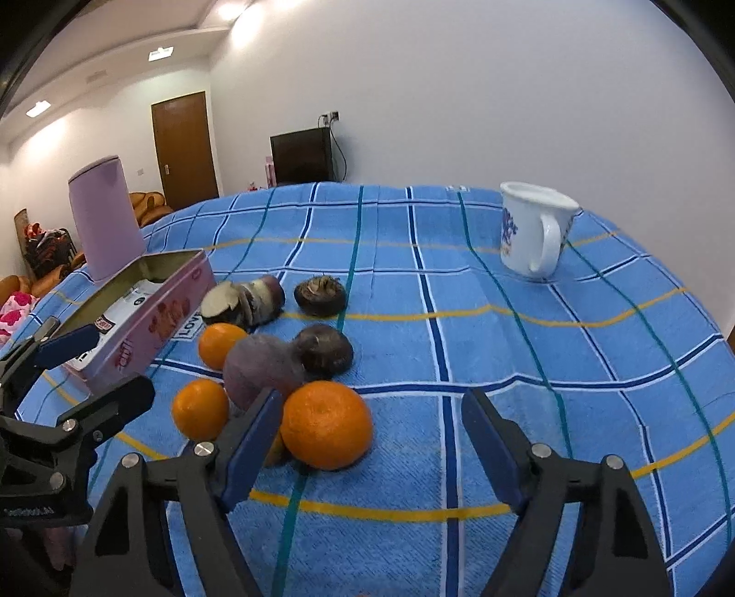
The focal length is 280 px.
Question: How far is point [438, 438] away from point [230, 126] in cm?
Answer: 396.5

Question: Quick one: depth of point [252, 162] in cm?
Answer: 259.3

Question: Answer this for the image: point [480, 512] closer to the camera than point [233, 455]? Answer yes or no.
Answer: No.

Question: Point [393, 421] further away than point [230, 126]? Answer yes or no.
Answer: No.

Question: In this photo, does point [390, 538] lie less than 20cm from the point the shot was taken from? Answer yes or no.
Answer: Yes.

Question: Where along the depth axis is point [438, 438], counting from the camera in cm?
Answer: 14.6

